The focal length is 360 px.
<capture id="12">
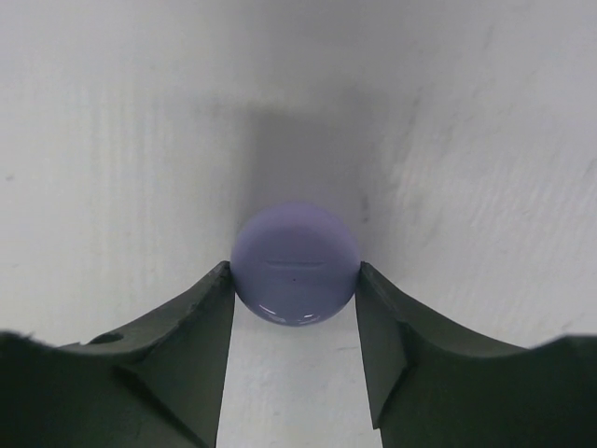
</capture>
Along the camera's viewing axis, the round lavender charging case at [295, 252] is 5.0 in out.
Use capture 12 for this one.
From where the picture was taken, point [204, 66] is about 5.2 in away.
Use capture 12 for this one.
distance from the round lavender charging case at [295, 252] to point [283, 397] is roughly 3.8 in
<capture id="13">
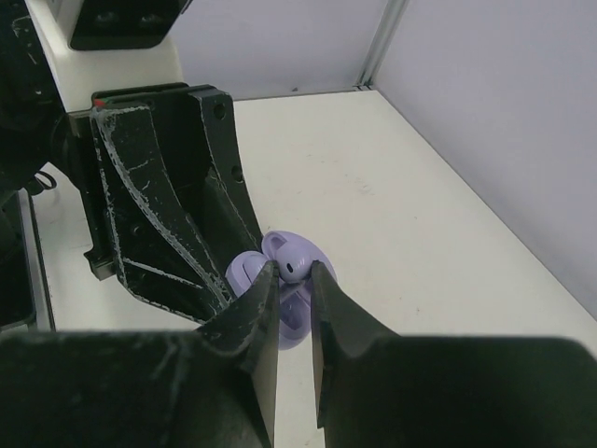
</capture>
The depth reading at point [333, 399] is 2.2 in.
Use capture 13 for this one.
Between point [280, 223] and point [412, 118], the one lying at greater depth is point [412, 118].
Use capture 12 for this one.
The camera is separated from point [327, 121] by 5.4 in.
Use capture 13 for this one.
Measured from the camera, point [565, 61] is 21.5 in away.
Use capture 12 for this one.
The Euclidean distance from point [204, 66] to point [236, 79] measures 0.5 in.
